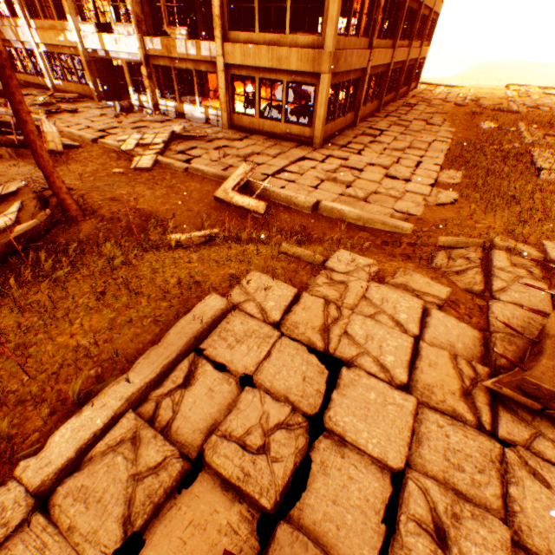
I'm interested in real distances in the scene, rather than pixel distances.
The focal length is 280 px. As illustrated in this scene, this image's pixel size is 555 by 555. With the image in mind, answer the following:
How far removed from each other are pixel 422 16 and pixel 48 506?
3095 centimetres

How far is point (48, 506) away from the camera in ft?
7.39

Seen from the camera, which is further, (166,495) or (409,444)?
(409,444)

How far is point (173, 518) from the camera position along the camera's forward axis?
7.27ft

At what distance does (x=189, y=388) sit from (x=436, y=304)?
3.73 metres

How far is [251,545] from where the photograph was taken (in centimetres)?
212

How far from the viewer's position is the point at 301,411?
114 inches

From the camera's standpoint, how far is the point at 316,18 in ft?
84.8

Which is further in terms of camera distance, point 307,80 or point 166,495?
point 307,80

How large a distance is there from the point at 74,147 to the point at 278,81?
8713mm

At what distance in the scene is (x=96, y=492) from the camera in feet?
7.40

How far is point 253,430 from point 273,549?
32.4 inches

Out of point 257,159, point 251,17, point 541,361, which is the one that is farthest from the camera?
point 251,17

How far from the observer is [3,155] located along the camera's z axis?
9.11 metres

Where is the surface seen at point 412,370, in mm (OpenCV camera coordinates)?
(1632, 1129, 3359)

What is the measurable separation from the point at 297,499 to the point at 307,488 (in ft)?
0.41

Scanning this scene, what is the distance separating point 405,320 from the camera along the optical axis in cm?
388

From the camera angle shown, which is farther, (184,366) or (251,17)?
(251,17)

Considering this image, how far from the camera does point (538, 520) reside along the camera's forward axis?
2277 millimetres

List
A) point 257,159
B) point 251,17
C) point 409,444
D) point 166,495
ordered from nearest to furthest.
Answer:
point 166,495 → point 409,444 → point 257,159 → point 251,17

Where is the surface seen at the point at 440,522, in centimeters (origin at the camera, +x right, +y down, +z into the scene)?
(131, 196, 222)

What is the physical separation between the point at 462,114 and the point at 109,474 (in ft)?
81.9

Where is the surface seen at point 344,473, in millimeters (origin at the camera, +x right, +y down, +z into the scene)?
(606, 1764, 2504)
